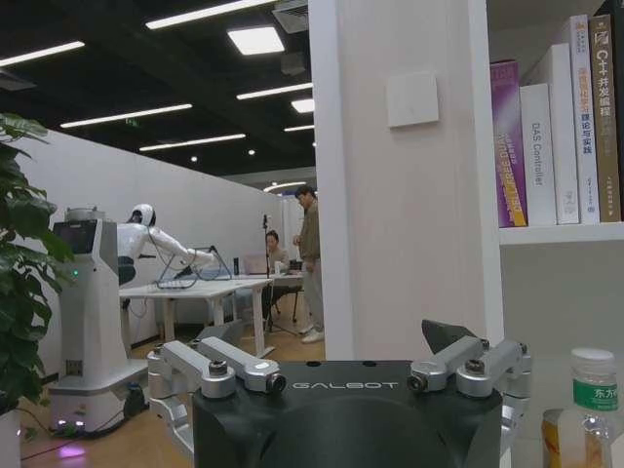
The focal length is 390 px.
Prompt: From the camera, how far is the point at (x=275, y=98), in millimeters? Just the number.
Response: 6642

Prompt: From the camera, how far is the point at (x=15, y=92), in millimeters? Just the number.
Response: 6001

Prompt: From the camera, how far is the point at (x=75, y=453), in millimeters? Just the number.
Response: 2045

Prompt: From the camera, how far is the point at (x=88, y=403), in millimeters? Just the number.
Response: 2140

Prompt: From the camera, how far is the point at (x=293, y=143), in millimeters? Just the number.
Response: 6954

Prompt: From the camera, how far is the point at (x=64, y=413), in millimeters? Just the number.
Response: 2171

